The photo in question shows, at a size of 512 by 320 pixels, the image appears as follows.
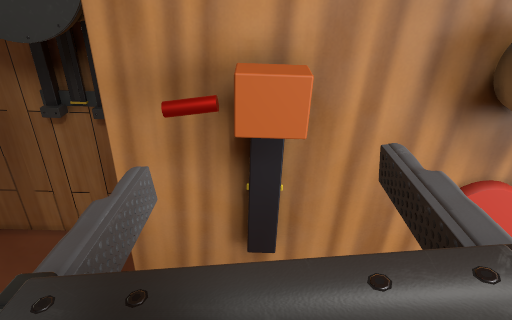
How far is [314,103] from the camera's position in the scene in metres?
0.34

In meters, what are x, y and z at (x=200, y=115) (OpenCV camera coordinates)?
(-0.057, -0.046, 0.344)

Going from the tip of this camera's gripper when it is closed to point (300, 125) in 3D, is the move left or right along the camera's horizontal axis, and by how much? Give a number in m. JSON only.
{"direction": "right", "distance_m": 0.033}

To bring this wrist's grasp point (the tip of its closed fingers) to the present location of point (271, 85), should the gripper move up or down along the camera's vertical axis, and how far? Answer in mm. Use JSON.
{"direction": "up", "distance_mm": 65}

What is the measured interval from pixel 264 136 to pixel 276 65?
61 mm

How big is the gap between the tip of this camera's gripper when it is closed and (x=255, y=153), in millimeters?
178

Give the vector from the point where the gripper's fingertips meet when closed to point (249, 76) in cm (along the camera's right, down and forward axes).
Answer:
(-0.9, -7.1, 9.2)

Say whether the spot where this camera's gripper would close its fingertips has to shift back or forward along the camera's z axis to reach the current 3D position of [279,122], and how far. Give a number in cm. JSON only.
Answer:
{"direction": "forward", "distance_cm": 11.1}

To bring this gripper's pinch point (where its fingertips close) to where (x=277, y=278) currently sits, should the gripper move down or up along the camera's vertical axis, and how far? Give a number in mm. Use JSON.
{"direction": "down", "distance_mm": 19}

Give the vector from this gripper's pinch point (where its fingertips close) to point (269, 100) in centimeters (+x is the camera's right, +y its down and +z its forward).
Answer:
(0.7, -5.4, 10.2)

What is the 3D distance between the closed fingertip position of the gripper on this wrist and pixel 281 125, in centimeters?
11.9

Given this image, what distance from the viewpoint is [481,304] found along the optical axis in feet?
0.20

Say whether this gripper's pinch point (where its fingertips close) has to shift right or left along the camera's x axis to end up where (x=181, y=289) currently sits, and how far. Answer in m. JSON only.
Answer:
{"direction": "left", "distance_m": 0.020}

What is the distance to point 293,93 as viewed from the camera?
0.26 meters

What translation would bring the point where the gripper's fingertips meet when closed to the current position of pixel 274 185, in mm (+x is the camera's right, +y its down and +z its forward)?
(16, 21, 197)

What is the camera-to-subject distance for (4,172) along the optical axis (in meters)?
1.43

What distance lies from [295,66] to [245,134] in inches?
2.79

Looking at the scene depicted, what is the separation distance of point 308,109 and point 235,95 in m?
0.06

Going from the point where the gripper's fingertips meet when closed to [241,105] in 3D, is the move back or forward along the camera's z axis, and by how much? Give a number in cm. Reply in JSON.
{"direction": "forward", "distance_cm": 10.4}

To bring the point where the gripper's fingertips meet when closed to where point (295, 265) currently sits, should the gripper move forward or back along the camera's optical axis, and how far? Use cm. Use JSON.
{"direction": "back", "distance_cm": 9.0}
